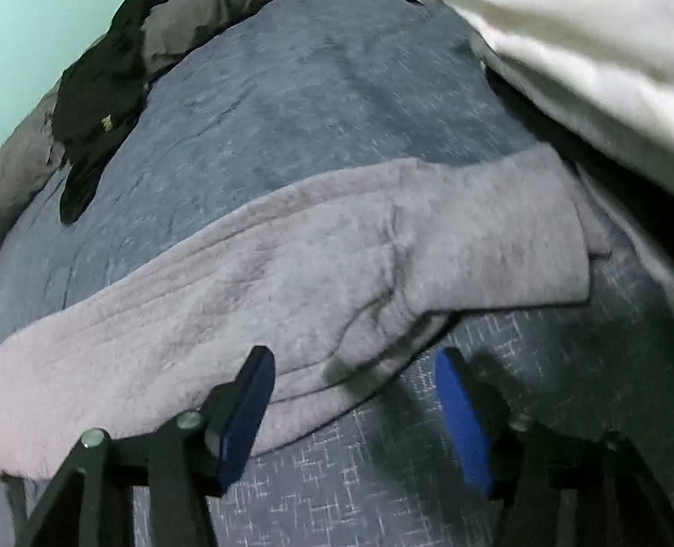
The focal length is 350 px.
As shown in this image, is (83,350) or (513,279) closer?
(513,279)

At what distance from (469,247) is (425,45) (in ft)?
0.815

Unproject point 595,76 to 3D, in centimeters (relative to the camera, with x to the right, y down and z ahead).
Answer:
(7.9, -6.1, 7.1)

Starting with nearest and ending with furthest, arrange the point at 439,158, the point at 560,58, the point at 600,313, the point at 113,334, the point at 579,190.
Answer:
1. the point at 560,58
2. the point at 600,313
3. the point at 579,190
4. the point at 439,158
5. the point at 113,334

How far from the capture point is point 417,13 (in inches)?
12.06

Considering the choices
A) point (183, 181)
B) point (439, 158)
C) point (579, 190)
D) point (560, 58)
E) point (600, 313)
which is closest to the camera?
point (560, 58)

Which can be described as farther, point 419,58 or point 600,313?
point 419,58

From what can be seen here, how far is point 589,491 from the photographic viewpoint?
0.162 feet

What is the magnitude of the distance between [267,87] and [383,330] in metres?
0.328

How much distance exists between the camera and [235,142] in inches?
12.61

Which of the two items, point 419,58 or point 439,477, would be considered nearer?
point 439,477

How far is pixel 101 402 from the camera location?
0.723ft

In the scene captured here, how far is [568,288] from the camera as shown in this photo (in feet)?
0.416

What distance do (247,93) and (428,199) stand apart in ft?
1.012

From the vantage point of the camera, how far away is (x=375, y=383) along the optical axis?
156 millimetres

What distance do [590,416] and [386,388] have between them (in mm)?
94

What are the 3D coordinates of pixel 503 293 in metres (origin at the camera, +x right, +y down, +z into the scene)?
(0.072, 0.009, 0.138)

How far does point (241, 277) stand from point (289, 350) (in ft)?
0.209

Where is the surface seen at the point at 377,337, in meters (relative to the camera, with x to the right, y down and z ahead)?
(0.018, 0.028, 0.150)

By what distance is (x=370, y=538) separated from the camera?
0.122 metres

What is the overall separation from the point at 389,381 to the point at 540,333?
0.073m

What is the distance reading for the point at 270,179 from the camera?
264mm

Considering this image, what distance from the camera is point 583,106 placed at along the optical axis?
9.2 centimetres
